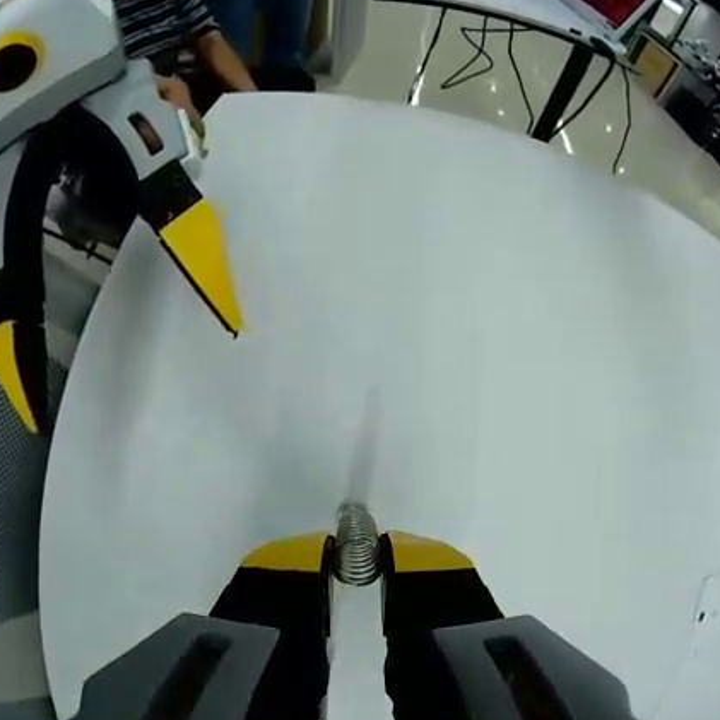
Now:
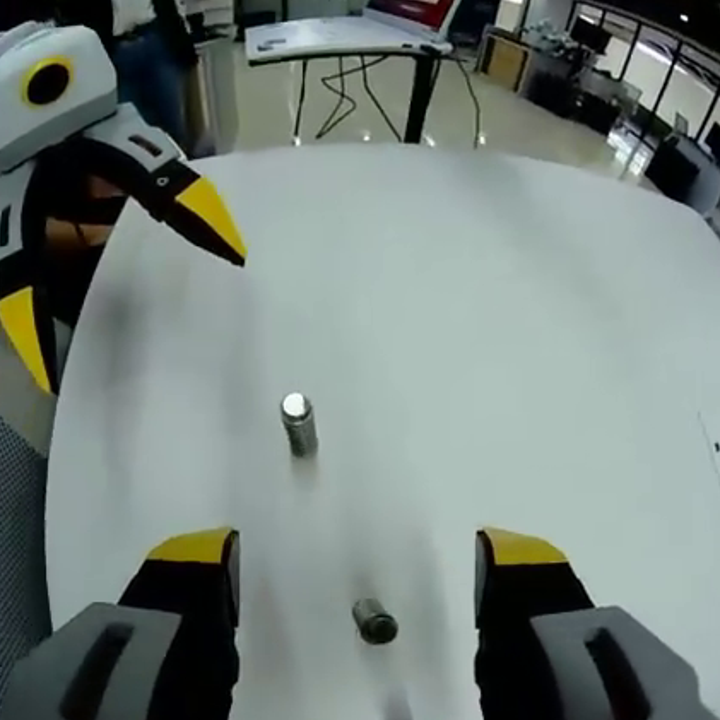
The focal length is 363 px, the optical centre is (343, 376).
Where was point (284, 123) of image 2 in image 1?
[413, 54]
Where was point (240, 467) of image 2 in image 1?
[228, 527]
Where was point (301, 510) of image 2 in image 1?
hidden
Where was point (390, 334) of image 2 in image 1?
[439, 422]
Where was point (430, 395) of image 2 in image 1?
[451, 511]
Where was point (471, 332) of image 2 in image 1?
[529, 443]
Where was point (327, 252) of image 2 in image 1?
[403, 278]
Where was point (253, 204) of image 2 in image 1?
[333, 176]
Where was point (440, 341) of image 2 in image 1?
[491, 446]
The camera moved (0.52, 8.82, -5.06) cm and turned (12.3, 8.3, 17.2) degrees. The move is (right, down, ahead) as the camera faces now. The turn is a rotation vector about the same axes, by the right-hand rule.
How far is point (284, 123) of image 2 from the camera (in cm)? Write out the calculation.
Match in image 1: (413, 54)
Lens distortion: too large to triangulate
Estimated depth ≈ 209.1 cm
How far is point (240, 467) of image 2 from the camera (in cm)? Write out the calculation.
Match in image 1: (228, 527)
Lens distortion: too large to triangulate
Estimated depth ≈ 20.4 cm
